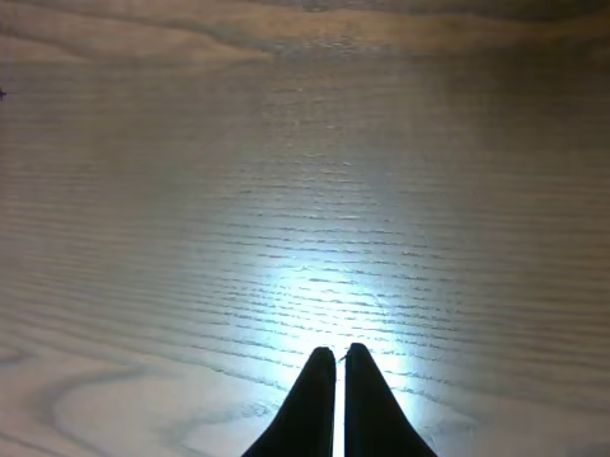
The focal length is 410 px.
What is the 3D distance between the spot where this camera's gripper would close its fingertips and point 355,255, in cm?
11.5

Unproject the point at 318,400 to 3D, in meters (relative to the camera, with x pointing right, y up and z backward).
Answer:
(0.002, -0.028, -0.068)

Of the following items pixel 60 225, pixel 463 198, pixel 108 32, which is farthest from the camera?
pixel 60 225

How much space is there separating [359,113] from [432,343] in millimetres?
120

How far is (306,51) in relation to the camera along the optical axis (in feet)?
0.626

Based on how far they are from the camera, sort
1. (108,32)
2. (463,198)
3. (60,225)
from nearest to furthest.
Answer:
(463,198) < (108,32) < (60,225)

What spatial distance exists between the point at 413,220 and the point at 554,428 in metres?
0.128

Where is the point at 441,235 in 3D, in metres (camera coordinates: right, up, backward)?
(0.065, -0.003, -0.192)

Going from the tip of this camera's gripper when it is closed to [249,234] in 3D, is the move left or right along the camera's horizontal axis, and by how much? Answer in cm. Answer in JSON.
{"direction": "left", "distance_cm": 3.6}

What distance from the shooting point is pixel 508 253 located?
0.606 ft

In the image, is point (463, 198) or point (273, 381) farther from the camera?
point (273, 381)

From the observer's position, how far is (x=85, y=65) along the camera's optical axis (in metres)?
0.225

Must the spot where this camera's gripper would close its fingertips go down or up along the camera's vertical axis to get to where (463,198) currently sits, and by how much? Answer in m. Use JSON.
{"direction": "up", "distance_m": 0.048}

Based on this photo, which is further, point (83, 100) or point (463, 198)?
point (83, 100)

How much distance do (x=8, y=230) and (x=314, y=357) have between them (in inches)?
10.13

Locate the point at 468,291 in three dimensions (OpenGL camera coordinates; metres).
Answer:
(0.079, -0.031, -0.194)

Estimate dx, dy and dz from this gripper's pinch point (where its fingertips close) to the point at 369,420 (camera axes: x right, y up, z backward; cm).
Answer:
(0.2, 0.6, 3.4)

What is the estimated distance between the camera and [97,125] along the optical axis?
231 mm

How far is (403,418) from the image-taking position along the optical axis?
0.204 ft

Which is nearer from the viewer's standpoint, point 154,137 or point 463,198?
point 463,198

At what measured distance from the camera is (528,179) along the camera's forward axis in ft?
0.575

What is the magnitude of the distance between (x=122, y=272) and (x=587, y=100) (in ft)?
0.830

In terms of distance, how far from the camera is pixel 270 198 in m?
0.212

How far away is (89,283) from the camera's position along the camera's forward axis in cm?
25.8

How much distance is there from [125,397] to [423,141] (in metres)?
0.240

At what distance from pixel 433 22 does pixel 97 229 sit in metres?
0.210

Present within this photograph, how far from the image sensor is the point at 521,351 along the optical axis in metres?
0.193
